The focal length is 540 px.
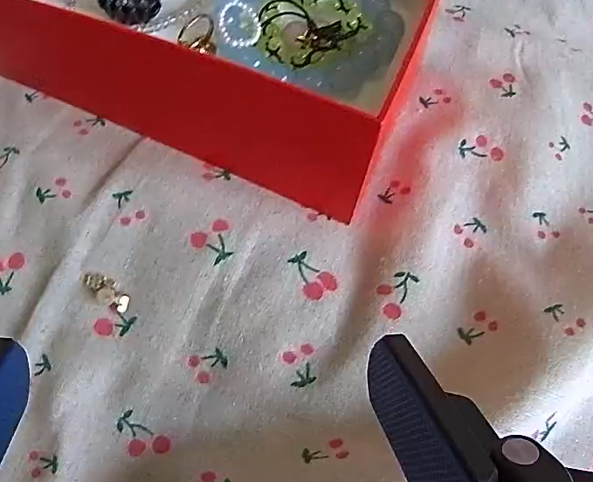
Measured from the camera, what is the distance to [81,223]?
180mm

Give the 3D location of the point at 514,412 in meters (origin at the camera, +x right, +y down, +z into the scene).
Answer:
(0.063, 0.049, 0.139)

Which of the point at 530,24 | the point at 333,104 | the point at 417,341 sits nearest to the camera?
the point at 333,104

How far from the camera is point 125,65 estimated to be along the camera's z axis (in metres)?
0.169

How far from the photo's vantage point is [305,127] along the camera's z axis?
0.158 metres

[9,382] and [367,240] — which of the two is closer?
[9,382]

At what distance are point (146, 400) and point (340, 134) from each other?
0.100 metres

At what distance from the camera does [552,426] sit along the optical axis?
0.495 feet

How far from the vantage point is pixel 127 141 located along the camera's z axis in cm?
20.1

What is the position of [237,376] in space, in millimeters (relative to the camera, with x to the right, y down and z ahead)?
(-17, 42, 162)

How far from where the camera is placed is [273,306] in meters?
0.172

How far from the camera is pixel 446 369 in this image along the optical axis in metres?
0.157

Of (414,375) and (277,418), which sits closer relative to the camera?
(414,375)

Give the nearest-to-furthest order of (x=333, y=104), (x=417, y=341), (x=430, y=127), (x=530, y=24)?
(x=333, y=104) < (x=417, y=341) < (x=430, y=127) < (x=530, y=24)

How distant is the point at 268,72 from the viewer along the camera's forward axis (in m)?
0.172

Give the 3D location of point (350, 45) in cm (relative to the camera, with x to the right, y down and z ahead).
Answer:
(2.1, -6.7, 17.9)

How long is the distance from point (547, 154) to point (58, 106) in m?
0.206

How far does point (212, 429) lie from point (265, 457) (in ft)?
0.062

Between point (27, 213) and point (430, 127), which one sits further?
point (430, 127)

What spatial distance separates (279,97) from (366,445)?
0.103 metres

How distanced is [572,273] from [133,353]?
0.150 meters

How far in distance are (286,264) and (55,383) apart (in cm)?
8.6

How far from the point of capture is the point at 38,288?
0.170 meters
